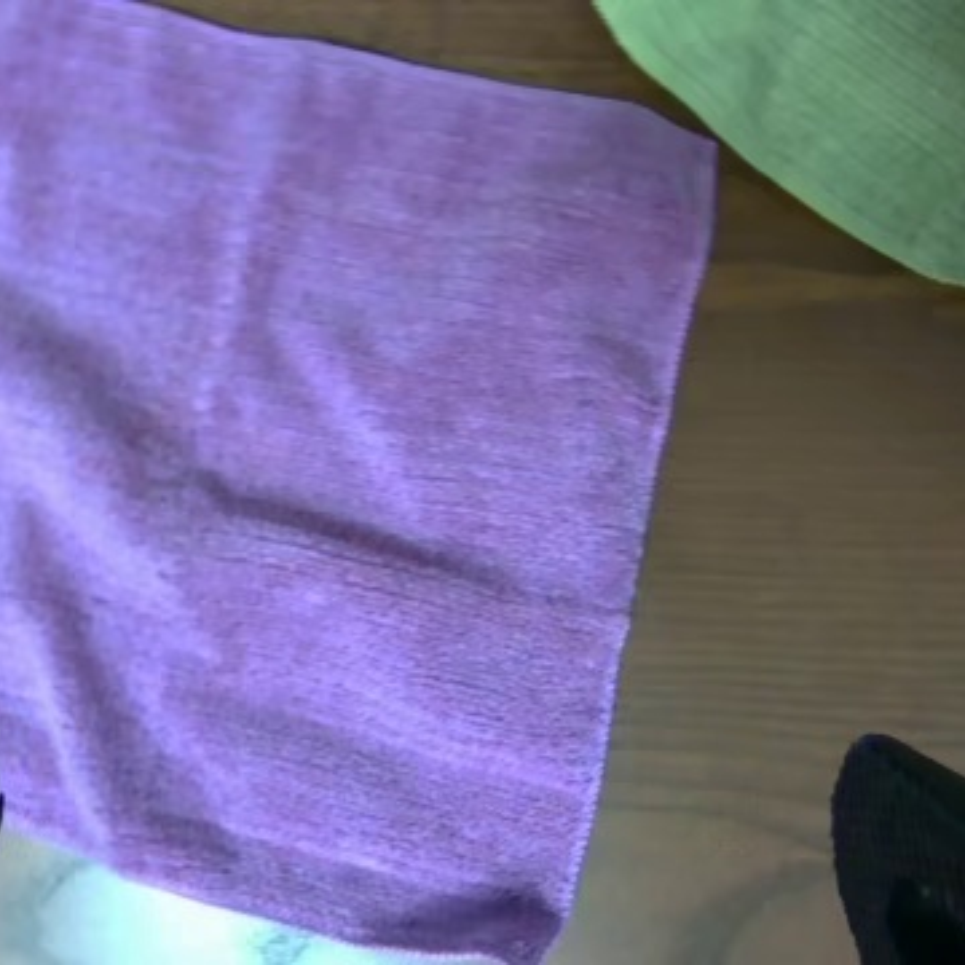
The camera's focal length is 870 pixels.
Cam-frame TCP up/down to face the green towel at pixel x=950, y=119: up
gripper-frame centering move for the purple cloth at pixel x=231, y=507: left: 6.3 cm, then down: 6.3 cm
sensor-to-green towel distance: 26.7 cm
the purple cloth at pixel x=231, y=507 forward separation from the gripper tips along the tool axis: 19.8 cm
